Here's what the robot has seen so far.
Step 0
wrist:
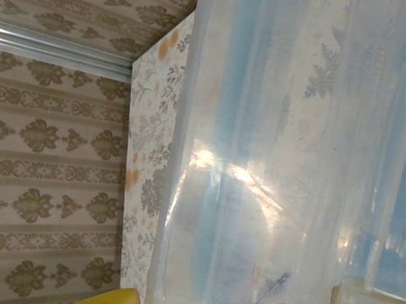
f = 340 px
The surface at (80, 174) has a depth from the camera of 758 mm.
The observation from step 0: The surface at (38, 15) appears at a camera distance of 655 mm.
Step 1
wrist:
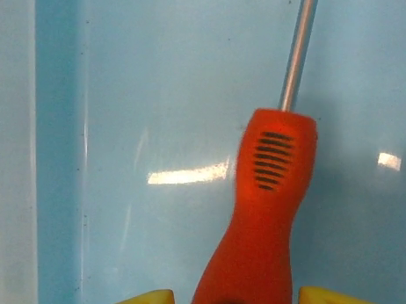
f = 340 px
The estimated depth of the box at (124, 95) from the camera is 144 mm.
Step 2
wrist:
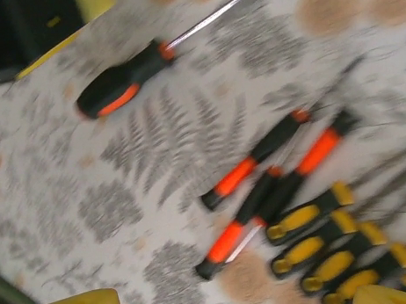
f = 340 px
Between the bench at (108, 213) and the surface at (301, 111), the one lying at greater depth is the bench at (108, 213).
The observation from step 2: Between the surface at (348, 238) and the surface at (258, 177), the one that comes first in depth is the surface at (348, 238).
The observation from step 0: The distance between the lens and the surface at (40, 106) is 733 mm.
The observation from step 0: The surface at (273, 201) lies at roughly 171 mm from the camera.
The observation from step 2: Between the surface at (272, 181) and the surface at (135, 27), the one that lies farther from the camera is the surface at (135, 27).
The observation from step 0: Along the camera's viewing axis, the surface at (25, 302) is 669 mm out.
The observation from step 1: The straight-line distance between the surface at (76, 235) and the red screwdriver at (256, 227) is 103 mm.
